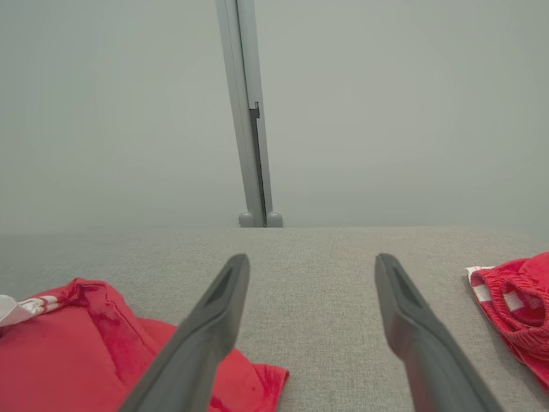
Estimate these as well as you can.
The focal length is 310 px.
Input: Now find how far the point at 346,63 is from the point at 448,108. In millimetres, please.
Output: My estimate is 239 mm.
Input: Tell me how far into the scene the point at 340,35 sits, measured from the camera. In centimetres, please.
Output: Around 63.4 cm.
